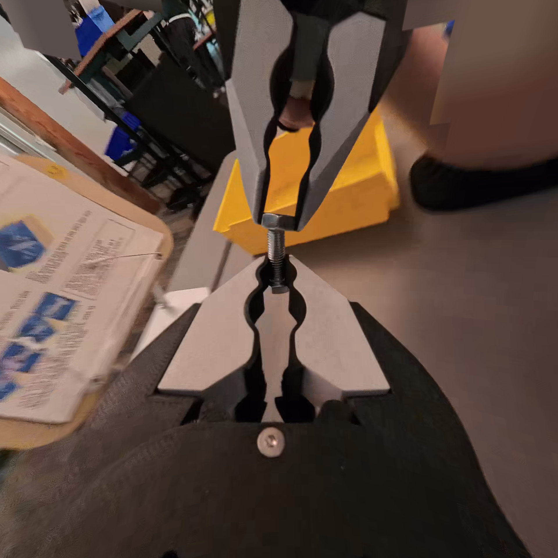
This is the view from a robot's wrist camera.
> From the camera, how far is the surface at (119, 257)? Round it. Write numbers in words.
Thirty-six centimetres.
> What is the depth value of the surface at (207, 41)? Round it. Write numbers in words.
Three hundred twenty-one centimetres.
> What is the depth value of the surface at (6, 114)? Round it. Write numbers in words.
One hundred ninety-seven centimetres.
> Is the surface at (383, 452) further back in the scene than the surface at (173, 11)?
No.
